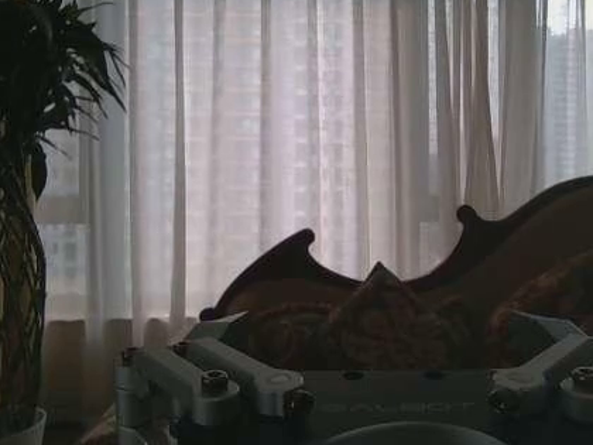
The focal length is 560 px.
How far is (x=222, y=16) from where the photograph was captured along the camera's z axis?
2.37m

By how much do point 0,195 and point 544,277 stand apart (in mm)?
1648

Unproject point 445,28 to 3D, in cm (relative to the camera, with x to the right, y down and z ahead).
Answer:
(65.9, -86.1, 237.3)

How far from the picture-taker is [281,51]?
7.796ft

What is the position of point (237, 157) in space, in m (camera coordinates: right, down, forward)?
(-0.249, -0.280, 2.397)

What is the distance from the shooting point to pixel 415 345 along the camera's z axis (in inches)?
57.58

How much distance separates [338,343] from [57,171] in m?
1.54

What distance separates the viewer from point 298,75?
2.38 metres

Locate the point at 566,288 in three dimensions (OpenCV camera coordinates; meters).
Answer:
(0.805, 0.199, 1.593)

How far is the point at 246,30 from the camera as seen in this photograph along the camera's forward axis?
2.37m

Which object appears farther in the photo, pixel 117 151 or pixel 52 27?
pixel 117 151

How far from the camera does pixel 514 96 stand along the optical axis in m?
2.41

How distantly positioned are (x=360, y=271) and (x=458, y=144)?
2.338 feet

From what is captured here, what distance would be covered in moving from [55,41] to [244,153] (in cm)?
93.5

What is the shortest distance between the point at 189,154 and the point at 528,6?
5.449ft

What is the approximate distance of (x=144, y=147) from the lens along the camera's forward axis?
94.22 inches

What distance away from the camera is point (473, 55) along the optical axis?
237.9 cm

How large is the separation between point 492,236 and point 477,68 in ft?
3.01

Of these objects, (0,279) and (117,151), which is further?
(117,151)

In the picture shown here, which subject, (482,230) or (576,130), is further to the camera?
(576,130)

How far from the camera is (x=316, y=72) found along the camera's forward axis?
238.2 cm
